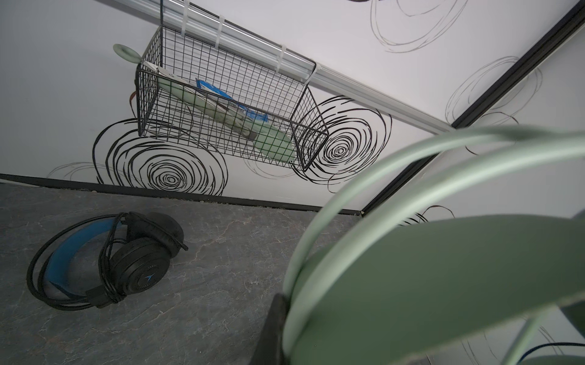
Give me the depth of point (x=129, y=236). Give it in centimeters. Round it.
Approximately 43 centimeters.
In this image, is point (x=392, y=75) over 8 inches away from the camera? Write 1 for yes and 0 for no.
1
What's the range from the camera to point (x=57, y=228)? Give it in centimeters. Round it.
The depth is 42 centimeters.
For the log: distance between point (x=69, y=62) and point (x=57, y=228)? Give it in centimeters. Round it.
31 centimeters
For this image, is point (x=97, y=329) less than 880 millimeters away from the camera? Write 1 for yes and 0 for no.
1
